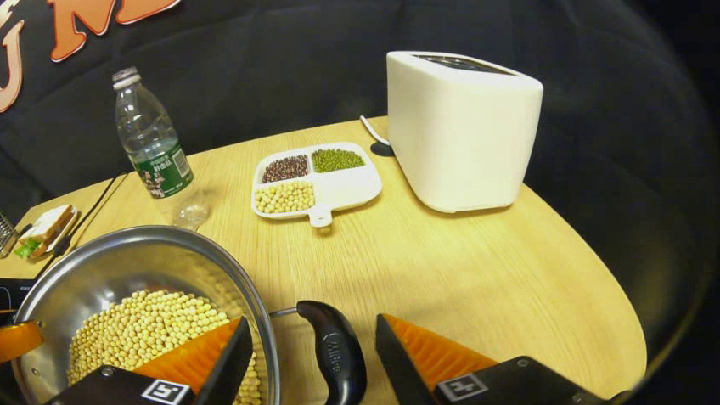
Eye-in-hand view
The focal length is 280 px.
What depth does the camera see the white toaster located at x=460, y=129 at? Give it in millimetres. Don't use digits. Two hundred two millimetres.
Is pixel x=328, y=157 more in the foreground than the pot located at x=120, y=265? Return a boolean. False
Pixel x=444, y=286 — depth? Give it in millimetres. Don't use digits. Two hundred two millimetres.
Nearer to camera: pixel x=362, y=32, or pixel x=507, y=257? Pixel x=507, y=257.
In the actual world, the white toaster located at x=460, y=129 is how far from the pot located at x=120, y=265? Give it in millimetres. Don't use digits. Three hundred seventeen millimetres.
For pixel x=306, y=379 and pixel x=374, y=109, whose distance to the camera is larger? Pixel x=374, y=109.
For this image, determine the depth of pixel x=159, y=297. Give it in millimetres. Don't use digits. One hundred seventy-five millimetres.
